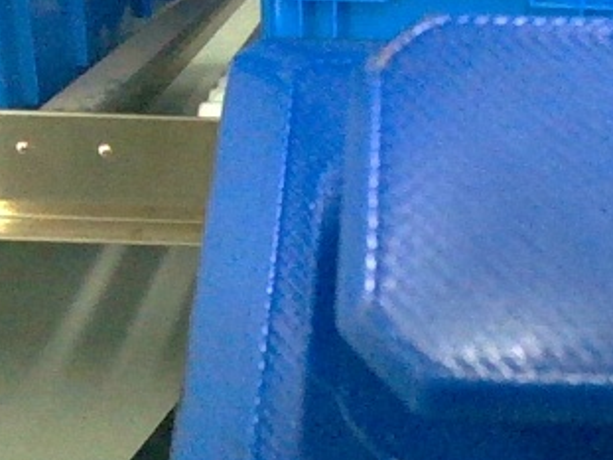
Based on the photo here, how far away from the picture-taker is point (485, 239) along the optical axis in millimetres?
62

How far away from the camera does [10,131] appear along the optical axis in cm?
57.0

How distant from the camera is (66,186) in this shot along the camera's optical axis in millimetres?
586

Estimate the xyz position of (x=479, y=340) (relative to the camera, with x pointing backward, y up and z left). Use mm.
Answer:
(-57, -8, -13)

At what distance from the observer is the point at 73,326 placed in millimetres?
947

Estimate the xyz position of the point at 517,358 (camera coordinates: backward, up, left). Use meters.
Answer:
(-0.057, -0.009, -0.015)

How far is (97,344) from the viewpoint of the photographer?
0.92 meters

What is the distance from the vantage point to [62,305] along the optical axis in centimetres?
98.2

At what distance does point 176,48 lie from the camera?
0.76 meters

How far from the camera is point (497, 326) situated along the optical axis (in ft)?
0.19

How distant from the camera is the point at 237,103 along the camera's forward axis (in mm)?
74
